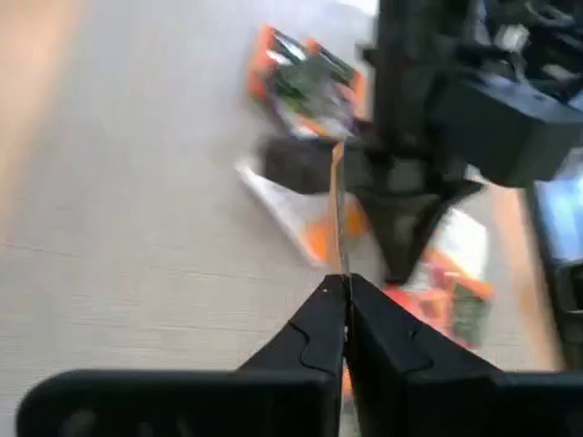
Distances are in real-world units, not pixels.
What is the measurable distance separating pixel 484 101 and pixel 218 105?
169 mm

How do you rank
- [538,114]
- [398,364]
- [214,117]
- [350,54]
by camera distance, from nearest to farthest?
[398,364] → [538,114] → [214,117] → [350,54]

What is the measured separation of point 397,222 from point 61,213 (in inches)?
7.13

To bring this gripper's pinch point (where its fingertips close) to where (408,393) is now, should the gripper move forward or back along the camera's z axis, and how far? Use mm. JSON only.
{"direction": "back", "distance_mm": 55}

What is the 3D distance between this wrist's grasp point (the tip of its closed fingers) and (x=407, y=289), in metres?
0.165

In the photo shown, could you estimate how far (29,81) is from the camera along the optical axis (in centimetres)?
22.5

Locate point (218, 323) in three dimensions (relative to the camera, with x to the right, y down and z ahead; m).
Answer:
(-0.039, 0.056, 0.209)

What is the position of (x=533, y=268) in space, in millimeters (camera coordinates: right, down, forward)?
(211, 44, 330)

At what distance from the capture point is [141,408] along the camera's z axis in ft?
0.116

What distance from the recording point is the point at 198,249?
222mm

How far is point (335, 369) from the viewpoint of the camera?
5.6cm

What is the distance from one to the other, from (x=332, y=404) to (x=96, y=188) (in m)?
0.212

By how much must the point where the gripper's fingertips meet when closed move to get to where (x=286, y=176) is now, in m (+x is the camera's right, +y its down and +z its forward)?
(-0.017, -0.040, 0.081)

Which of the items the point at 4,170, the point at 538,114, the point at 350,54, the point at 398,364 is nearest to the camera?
the point at 398,364

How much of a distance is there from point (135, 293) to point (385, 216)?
14.2 cm

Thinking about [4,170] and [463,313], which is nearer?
[4,170]

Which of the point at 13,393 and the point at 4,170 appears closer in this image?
the point at 13,393

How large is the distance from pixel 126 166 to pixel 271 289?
108mm

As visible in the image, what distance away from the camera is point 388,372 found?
2.47 inches

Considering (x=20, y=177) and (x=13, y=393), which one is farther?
(x=20, y=177)

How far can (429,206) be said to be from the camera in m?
0.228

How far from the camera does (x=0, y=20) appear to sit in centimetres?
23.3

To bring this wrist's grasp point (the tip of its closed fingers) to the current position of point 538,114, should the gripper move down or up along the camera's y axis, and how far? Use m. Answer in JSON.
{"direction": "up", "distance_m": 0.064}

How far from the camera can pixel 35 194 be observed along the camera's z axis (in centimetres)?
20.1

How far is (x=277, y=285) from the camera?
0.232 metres

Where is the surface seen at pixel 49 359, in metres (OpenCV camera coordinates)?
(-0.106, 0.062, 0.175)

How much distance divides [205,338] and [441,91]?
173 mm
